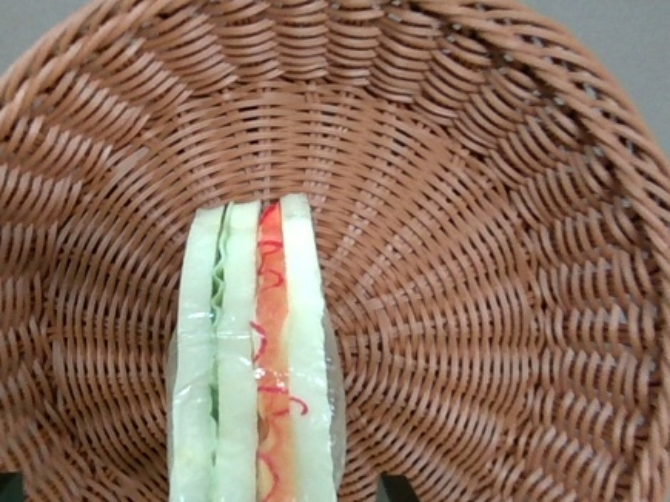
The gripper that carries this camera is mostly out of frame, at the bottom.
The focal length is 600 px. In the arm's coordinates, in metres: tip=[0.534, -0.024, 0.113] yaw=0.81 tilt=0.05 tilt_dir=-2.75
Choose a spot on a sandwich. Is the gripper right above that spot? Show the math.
Sandwich: pixel (253, 425)
Spot straight below the gripper: (209, 463)
Gap right in the picture ≈ 0.014 m
Gap up in the picture ≈ 0.009 m
Picture right, in the arm's axes = (cos(yaw), sin(yaw)) = (cos(0.81), sin(0.81)) = (0.689, 0.724)
Picture up, in the arm's axes = (-sin(yaw), cos(yaw)) = (-0.724, 0.689)
Move = gap right * picture right + gap up * picture up = 0.014 * (0.689, 0.724) + 0.009 * (-0.724, 0.689) = (0.003, 0.016) m
New position = tip + move = (0.534, -0.024) + (0.003, 0.016) = (0.537, -0.008) m
Distance to move = sqrt(0.003^2 + 0.016^2) = 0.016 m
Lined up (within 0.02 m)? 0.016 < 0.02, so yes
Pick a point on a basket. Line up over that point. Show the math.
Basket: pixel (45, 285)
Spot straight below the gripper: (209, 463)
Gap right in the picture ≈ -0.082 m
Gap up in the picture ≈ 0.041 m
Picture right, in the arm's axes = (cos(yaw), sin(yaw)) = (cos(0.81), sin(0.81)) = (0.689, 0.724)
Picture up, in the arm's axes = (-sin(yaw), cos(yaw)) = (-0.724, 0.689)
Move = gap right * picture right + gap up * picture up = -0.082 * (0.689, 0.724) + 0.041 * (-0.724, 0.689) = (-0.086, -0.031) m
New position = tip + move = (0.534, -0.024) + (-0.086, -0.031) = (0.448, -0.055) m
Distance to move = sqrt((-0.086)^2 + (-0.031)^2) = 0.091 m
Lined up before the move (within 0.02 m)? 0.091 >= 0.02, so no
